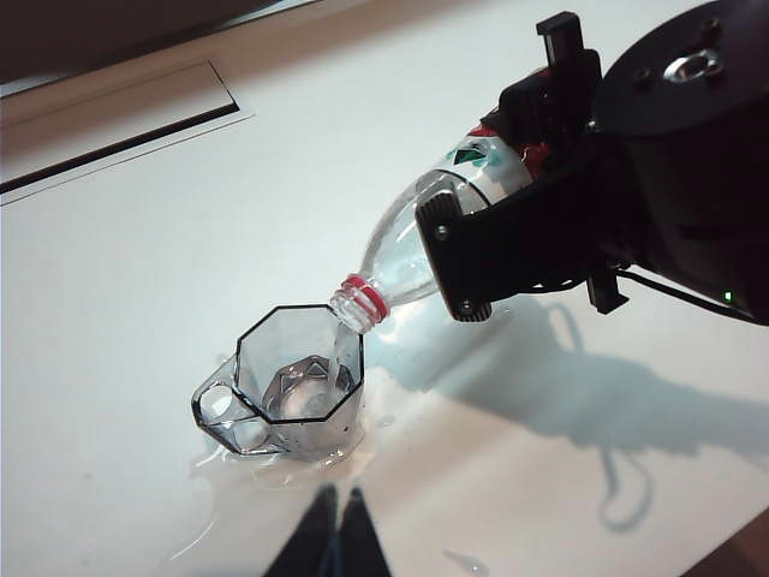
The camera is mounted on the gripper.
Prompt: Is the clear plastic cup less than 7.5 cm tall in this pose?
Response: No.

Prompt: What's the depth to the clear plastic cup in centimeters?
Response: 41.2 cm.

